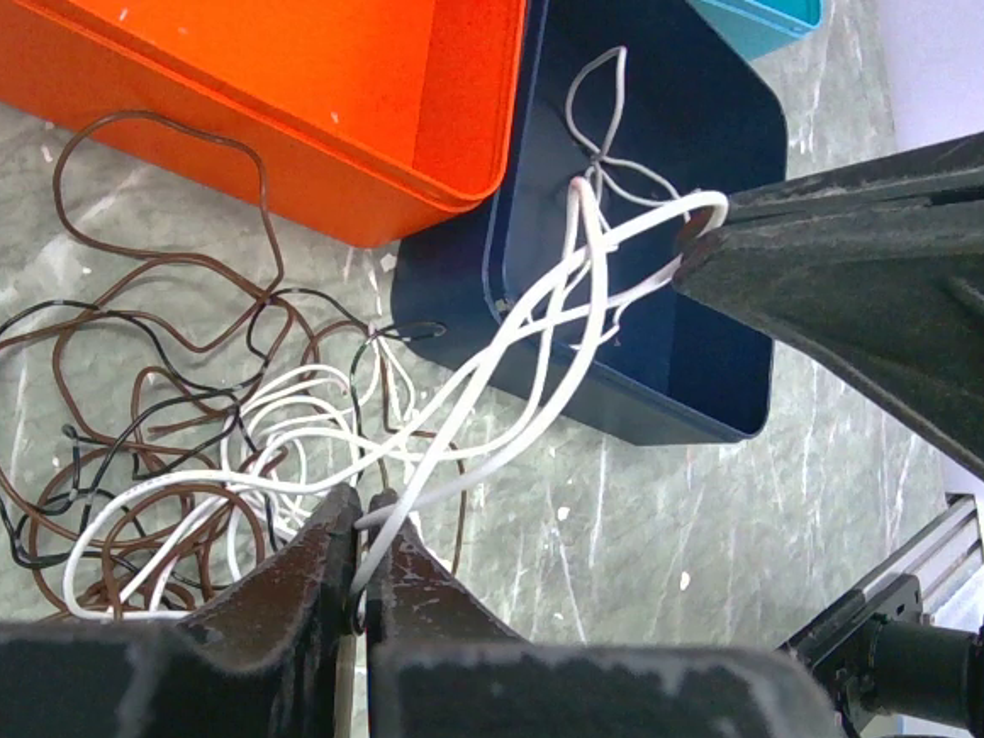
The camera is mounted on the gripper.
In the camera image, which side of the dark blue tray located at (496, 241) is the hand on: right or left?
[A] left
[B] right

A

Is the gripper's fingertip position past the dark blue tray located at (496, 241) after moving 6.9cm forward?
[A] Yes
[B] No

B

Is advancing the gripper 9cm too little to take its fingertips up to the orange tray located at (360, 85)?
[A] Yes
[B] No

A

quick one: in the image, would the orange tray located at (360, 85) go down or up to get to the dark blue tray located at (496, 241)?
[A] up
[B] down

B

